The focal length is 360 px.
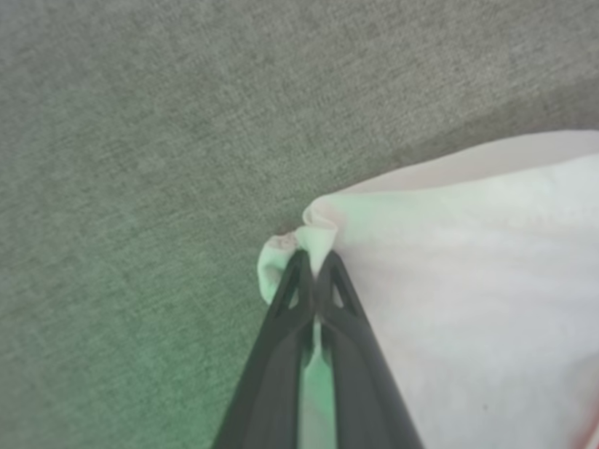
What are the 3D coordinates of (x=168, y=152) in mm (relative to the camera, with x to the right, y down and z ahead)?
(-36, -20, 99)

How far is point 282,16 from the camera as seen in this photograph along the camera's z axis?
0.091 meters

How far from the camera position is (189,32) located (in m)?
0.093

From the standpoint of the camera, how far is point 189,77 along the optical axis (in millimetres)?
96

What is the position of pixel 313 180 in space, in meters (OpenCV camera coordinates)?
(0.004, -0.013, 0.103)

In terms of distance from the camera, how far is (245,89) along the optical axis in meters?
0.096

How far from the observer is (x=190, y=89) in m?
0.097

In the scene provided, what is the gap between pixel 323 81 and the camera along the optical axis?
0.096 metres

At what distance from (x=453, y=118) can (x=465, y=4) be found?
0.101ft

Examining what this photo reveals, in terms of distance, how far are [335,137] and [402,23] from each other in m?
0.036

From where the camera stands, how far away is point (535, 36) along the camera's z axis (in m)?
0.090

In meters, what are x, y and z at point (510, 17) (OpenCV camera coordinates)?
(0.058, -0.057, 0.089)

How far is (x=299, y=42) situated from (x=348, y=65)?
0.015 metres

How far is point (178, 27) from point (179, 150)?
33mm

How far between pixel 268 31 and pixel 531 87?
0.076 m

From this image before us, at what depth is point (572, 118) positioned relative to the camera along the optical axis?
95 mm

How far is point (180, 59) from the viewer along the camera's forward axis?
0.095 meters

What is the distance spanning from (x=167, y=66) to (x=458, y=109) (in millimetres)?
82
